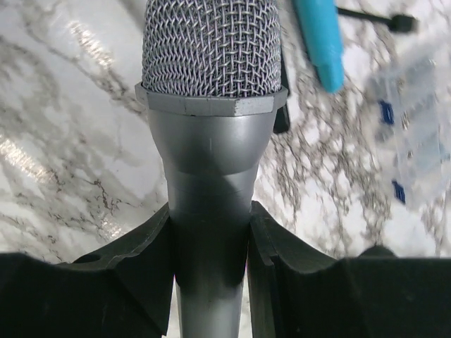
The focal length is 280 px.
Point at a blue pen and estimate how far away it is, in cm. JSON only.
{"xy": [317, 15], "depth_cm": 25.1}
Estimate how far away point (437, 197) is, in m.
0.473
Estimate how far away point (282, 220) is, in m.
0.332
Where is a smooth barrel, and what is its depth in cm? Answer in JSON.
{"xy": [212, 140], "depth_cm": 8.5}
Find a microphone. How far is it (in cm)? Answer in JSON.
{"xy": [212, 94], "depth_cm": 8.1}
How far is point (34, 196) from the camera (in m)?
0.215
